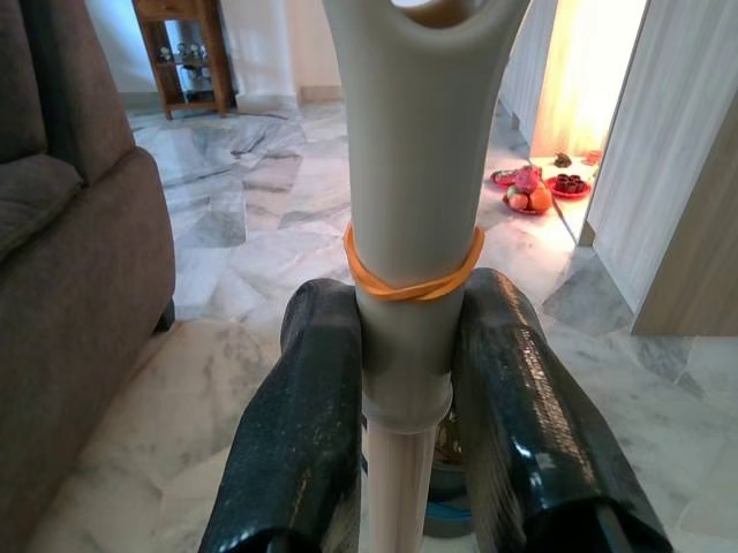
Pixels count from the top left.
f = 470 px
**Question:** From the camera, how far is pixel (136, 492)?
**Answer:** I'd say 87.5cm.

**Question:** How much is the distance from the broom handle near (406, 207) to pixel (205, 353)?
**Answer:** That's roughly 117.3cm.

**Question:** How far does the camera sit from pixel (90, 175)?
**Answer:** Its depth is about 85.8cm.

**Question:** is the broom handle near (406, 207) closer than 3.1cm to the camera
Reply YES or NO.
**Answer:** NO.

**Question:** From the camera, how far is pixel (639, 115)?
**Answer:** Around 111.6cm.

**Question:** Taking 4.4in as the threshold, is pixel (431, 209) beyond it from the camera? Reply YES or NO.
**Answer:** NO.

